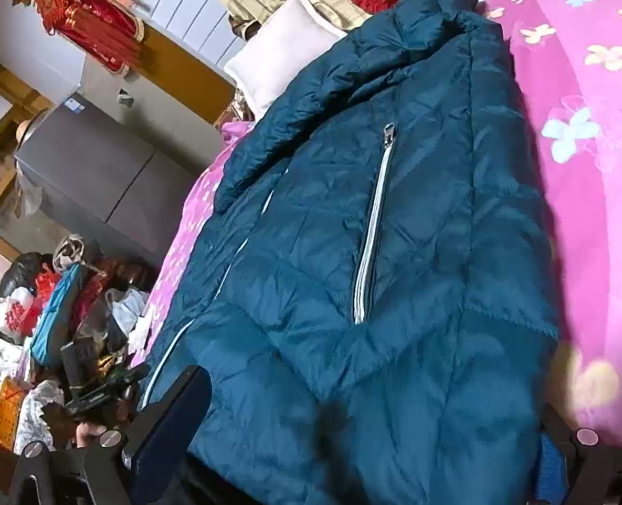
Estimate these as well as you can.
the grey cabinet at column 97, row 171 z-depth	1396 mm
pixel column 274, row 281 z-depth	229 mm
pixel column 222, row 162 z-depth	1088 mm
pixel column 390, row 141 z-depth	232 mm
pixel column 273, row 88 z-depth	957 mm
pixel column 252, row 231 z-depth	338 mm
